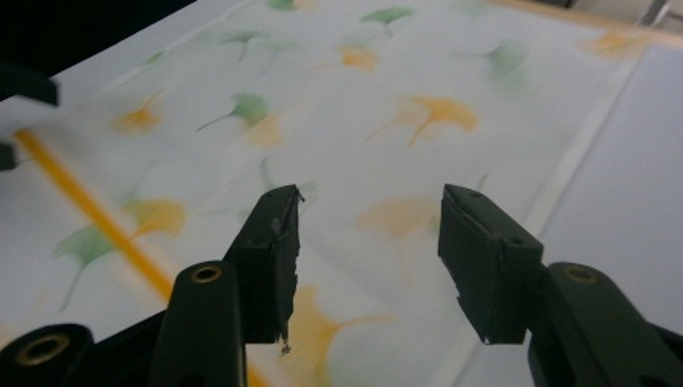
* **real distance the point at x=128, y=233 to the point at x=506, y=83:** 31 centimeters
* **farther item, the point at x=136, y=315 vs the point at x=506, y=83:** the point at x=506, y=83
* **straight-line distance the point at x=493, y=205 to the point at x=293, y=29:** 35 centimeters
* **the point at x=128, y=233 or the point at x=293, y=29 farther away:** the point at x=293, y=29
